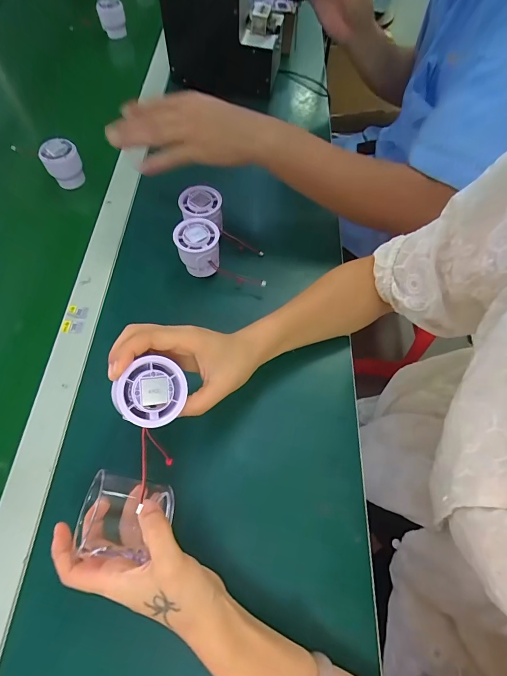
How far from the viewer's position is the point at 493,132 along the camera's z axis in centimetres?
38.9

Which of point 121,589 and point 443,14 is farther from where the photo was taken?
point 443,14

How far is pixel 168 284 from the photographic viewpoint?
0.449m

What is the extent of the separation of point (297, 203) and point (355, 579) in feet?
1.416

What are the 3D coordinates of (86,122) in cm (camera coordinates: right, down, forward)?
(-49.5, -64.0, 103.6)

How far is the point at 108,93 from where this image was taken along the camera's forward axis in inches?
35.63

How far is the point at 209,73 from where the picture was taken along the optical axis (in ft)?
2.028

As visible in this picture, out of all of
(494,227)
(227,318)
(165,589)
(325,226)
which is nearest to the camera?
(165,589)

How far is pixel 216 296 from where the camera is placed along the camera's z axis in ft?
1.474

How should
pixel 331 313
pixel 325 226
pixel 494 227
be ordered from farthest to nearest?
pixel 325 226 > pixel 331 313 > pixel 494 227

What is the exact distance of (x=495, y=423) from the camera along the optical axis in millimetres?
241

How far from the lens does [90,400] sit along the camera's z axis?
1.264 ft

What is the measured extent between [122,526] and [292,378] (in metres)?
0.213

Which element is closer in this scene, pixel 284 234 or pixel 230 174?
pixel 230 174

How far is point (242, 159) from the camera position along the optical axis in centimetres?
40.6

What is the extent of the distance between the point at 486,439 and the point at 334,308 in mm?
169

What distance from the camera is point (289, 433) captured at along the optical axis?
0.373 m

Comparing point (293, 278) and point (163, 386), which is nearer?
point (163, 386)

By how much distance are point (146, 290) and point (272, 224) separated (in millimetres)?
215

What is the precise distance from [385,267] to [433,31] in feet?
1.281

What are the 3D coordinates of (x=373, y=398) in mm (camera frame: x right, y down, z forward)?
(197, 100, 572)

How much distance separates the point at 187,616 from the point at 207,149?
1.394ft

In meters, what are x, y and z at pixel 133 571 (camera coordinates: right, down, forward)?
(-0.083, 0.160, 0.239)
